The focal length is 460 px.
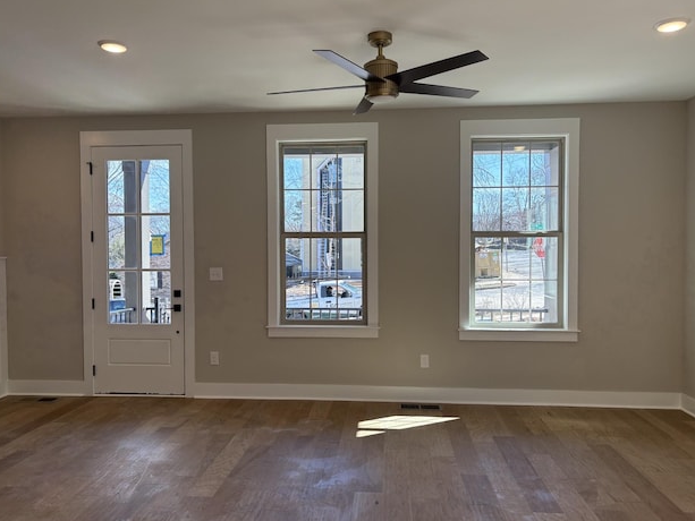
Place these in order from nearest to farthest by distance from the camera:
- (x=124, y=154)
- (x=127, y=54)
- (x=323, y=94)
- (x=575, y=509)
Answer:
(x=575, y=509), (x=127, y=54), (x=323, y=94), (x=124, y=154)

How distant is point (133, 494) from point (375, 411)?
1.95m

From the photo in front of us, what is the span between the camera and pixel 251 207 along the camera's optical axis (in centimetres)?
421

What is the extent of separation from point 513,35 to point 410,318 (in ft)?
7.85

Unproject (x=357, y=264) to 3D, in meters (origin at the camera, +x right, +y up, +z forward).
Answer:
(0.10, -0.04, 4.22)

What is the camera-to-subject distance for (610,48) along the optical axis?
9.12ft

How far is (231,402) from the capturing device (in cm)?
413

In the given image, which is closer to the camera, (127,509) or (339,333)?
(127,509)

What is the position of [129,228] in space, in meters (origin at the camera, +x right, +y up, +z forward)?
(-2.05, 0.30, 4.32)

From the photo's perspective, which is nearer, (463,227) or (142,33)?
(142,33)

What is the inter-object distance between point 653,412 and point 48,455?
15.2 feet

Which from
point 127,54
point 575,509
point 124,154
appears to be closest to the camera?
point 575,509

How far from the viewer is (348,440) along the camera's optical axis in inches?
131

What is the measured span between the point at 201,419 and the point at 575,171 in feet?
12.4

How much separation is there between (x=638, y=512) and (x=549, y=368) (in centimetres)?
168

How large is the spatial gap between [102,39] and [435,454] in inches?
130

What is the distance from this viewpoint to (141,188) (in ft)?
14.1

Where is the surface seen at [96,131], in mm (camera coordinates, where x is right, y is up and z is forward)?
(-2337, 1201, 4273)

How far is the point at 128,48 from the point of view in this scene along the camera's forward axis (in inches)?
109

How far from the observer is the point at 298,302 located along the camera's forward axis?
4.30 metres

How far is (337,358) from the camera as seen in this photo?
4189 millimetres

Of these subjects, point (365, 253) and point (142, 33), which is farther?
point (365, 253)

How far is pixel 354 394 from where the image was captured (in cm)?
417
